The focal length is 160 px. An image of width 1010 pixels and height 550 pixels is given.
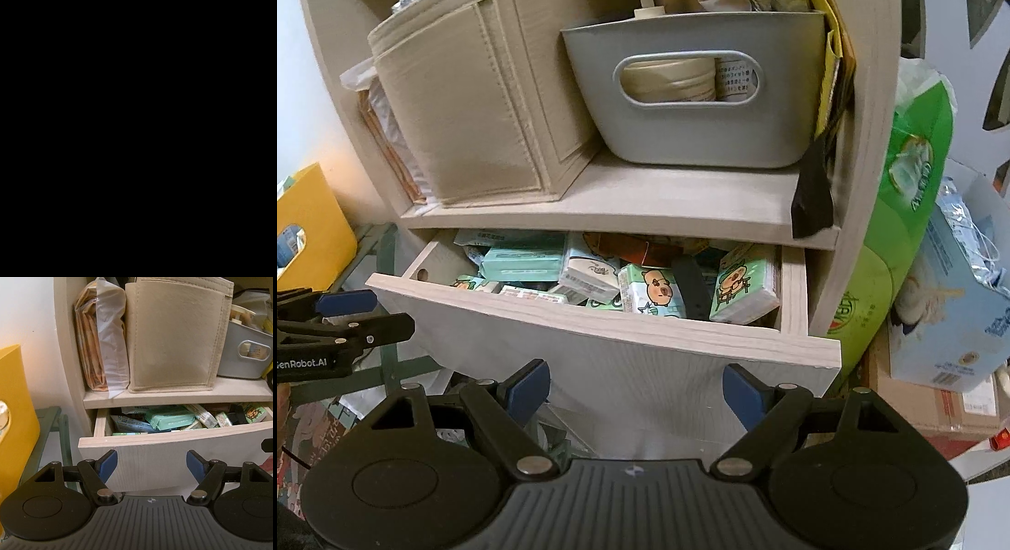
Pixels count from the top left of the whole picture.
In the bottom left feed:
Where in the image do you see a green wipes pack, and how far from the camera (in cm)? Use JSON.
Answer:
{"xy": [169, 421], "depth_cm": 24.3}

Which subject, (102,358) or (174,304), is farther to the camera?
(102,358)

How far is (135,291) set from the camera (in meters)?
0.129

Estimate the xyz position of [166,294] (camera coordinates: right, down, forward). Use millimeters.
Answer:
(27, -121, 125)

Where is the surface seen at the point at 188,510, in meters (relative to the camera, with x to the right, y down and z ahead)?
(0.019, 0.038, 0.051)

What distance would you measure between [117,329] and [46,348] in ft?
0.299

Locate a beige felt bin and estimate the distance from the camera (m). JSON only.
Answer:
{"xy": [175, 338], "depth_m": 0.164}

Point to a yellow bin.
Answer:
(3,428)

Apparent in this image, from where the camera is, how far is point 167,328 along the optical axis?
0.154 m

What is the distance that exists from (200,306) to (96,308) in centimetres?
11.7

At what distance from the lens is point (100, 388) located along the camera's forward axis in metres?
0.221

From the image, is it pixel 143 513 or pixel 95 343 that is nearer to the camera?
pixel 143 513

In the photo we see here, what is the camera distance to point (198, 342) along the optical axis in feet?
0.563

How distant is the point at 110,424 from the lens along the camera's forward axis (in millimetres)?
257

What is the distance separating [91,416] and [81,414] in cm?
2.2

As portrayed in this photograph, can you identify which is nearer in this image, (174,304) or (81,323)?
(174,304)

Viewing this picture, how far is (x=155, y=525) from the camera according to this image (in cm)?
4.4

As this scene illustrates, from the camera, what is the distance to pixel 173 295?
0.411 feet

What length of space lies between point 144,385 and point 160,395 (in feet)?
0.088

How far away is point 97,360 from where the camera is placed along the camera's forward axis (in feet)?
0.633
